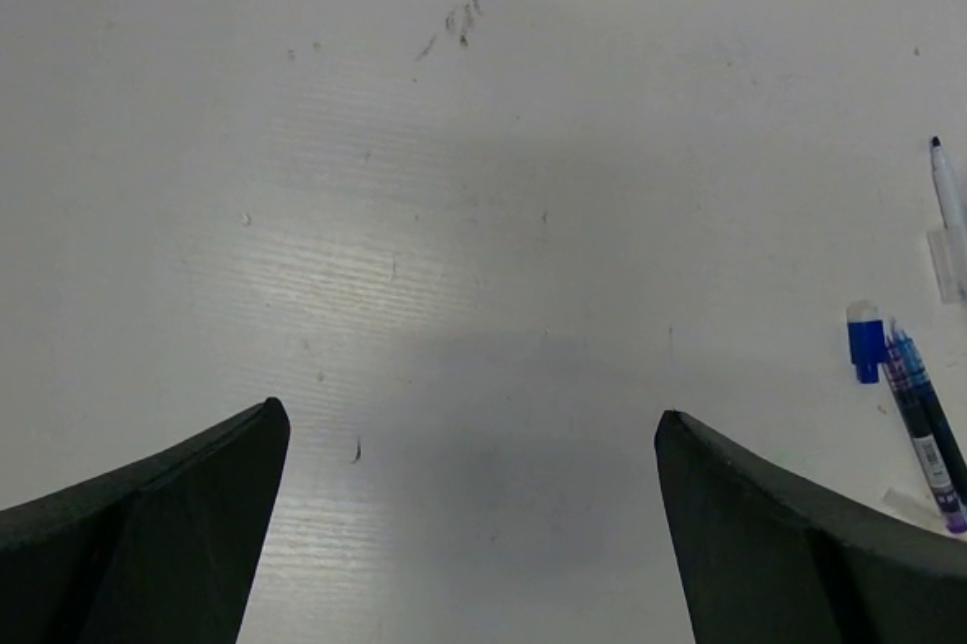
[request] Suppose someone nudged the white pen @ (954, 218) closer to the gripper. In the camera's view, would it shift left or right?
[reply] Left
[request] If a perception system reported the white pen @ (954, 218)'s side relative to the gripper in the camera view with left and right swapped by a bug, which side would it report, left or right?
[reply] Left
